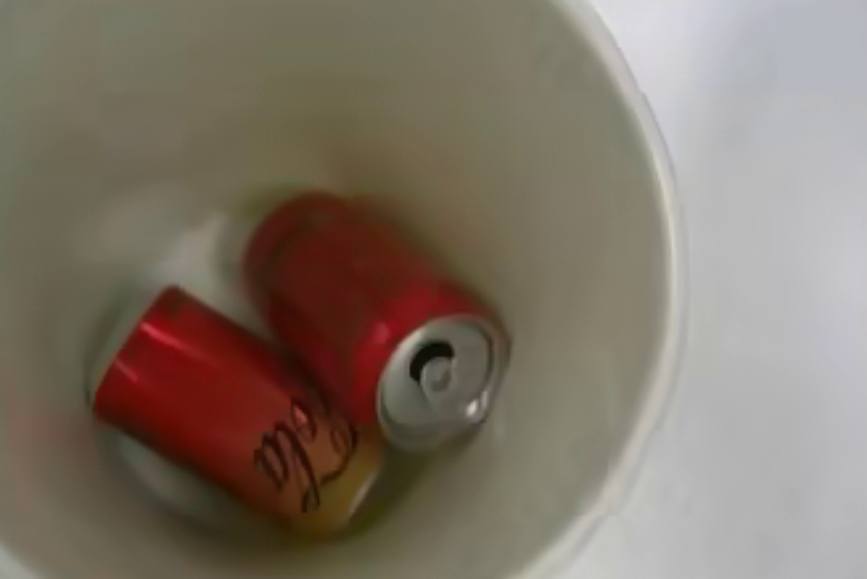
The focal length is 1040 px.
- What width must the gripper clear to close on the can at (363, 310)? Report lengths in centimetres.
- A grasp on the can at (363, 310) requires a jaw opening of about 6.3 cm.
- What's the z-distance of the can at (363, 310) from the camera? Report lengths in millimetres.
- From the viewpoint of this photo, the can at (363, 310) is 382 mm away.
